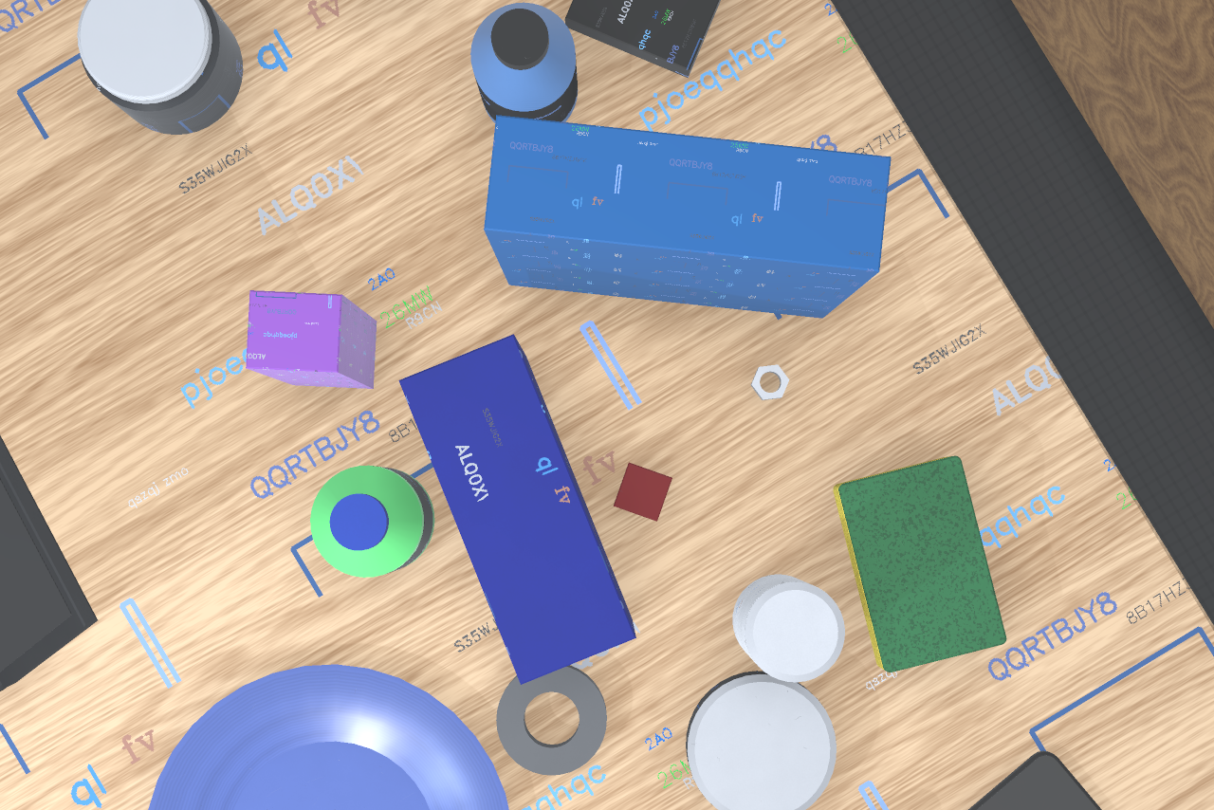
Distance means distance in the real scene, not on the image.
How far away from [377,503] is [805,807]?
31.0cm

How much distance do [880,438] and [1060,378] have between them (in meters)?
0.111

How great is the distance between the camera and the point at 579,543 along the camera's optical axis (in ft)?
3.997

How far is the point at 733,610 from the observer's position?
1.413m

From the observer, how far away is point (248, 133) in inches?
56.04

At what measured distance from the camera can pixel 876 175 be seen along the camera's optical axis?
3.692 feet

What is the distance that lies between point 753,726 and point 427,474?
239 mm

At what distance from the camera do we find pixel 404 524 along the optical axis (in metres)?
1.304

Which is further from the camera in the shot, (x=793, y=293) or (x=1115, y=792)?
(x=1115, y=792)

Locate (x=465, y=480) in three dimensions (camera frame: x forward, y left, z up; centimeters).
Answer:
(121.9, 7.1, -3.8)

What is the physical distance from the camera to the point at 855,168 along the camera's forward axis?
1.126m

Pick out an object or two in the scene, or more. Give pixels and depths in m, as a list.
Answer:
- box (519,508): 1.219 m
- can (761,745): 1.375 m

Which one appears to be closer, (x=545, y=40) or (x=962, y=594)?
(x=545, y=40)

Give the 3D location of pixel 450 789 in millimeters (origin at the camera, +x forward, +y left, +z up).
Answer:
(1399, 90, -222)

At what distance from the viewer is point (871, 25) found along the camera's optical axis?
222.6 cm

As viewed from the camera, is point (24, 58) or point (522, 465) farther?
point (24, 58)

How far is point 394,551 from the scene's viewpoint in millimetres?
1305

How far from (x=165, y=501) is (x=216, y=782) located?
16.6 cm
